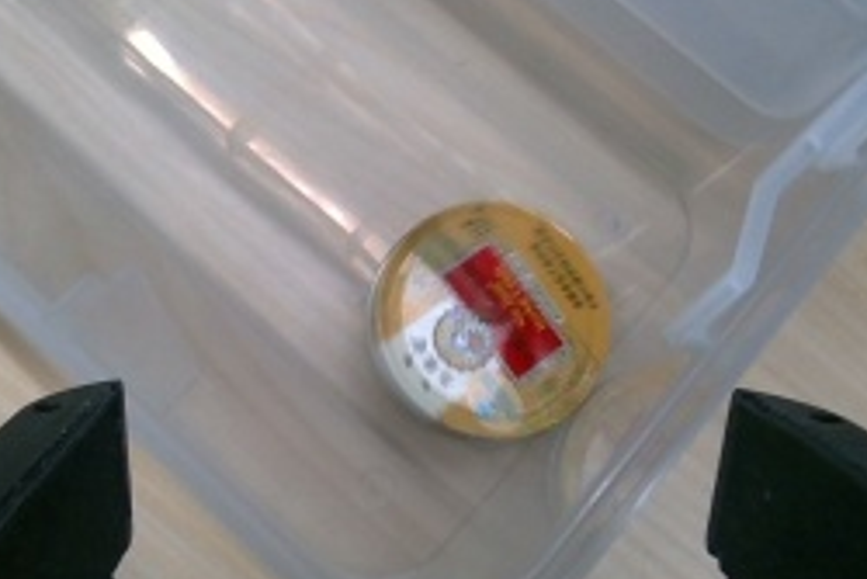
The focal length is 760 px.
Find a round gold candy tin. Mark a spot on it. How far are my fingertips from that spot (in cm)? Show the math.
Where the fingertips would meet: at (405, 411), depth ≈ 11.2 cm
Round gold candy tin: at (490, 313), depth ≈ 21.2 cm
Forward = object depth − fingertip depth = 21.2 − 11.2 = 10.0 cm
Right of the fingertips ≈ 3.2 cm
Down from the fingertips ≈ -2.1 cm
Total distance = √(forward² + right² + down²) = √(10.0² + 3.2² + (-2.1)²) = 10.7 cm
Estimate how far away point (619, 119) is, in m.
0.265
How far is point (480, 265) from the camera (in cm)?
21.5
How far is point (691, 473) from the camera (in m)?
0.239
